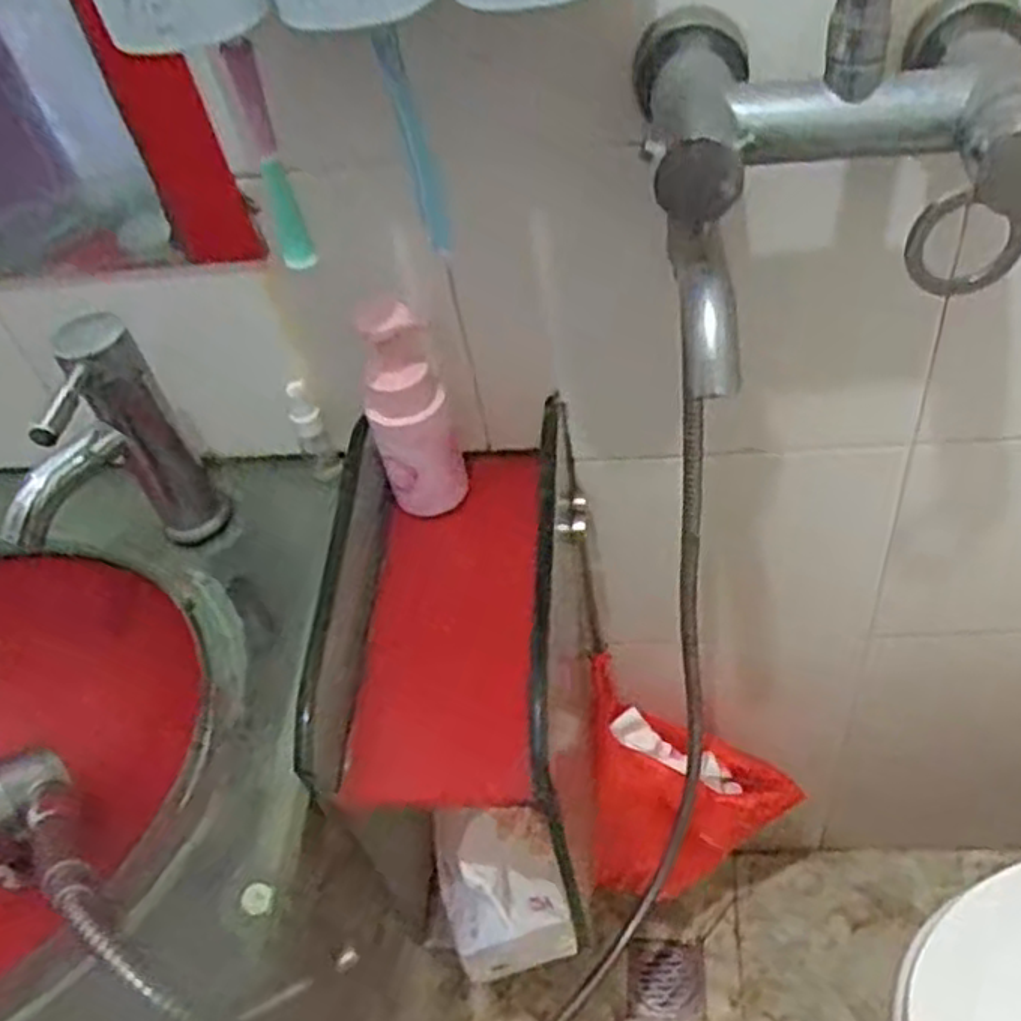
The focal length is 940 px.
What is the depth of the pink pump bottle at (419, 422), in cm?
67.4
